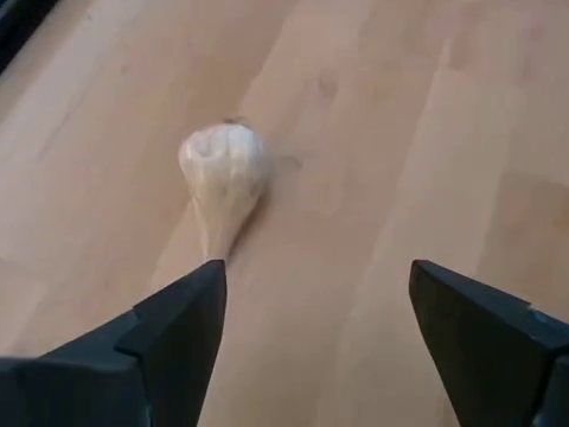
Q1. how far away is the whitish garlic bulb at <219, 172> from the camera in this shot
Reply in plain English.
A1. The distance between the lens and the whitish garlic bulb at <219, 172> is 16 centimetres.

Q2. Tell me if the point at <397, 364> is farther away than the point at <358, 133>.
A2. no

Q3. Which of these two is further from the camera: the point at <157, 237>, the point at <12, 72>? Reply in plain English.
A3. As for the point at <157, 237> and the point at <12, 72>, the farther away is the point at <12, 72>.

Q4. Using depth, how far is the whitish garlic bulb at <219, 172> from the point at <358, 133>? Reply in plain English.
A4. The direct distance between the whitish garlic bulb at <219, 172> and the point at <358, 133> works out to 8 centimetres.

